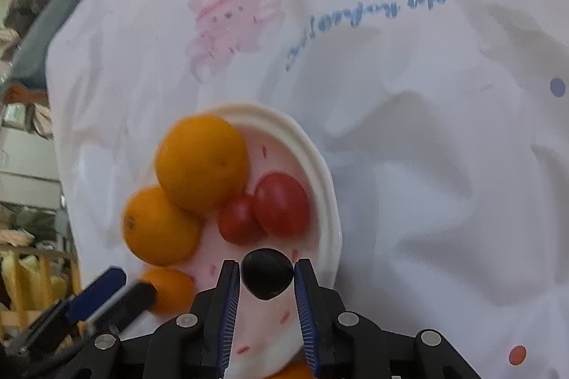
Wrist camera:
Query: Name the wider object in real life: the dark round fruit at column 267, row 269 or the red tomato at column 282, row 209.
Result: red tomato
Query: Going from the dark round fruit at column 267, row 269 to the red tomato at column 282, row 209, what are the camera-frame left/right, up/down and forward/back distances? Report lengths in centimeters.
Result: right by 0.8, up by 2.5, forward by 3.0
